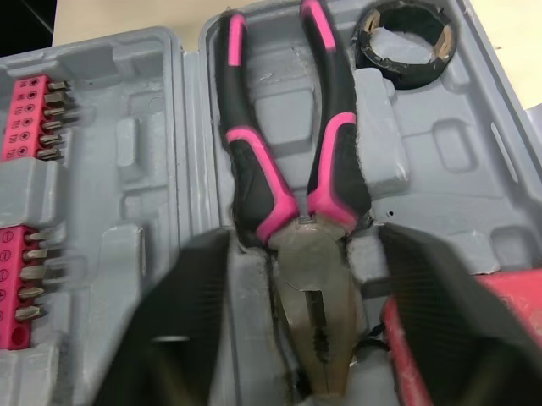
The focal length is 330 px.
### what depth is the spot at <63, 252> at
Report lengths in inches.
5.4 in

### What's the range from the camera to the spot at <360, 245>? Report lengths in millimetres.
120 mm

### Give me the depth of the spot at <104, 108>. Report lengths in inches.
6.4 in

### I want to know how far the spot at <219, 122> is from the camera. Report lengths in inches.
5.5 in

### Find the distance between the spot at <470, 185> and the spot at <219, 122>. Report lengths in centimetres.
10.3 cm

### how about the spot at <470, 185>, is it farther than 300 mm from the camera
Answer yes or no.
No

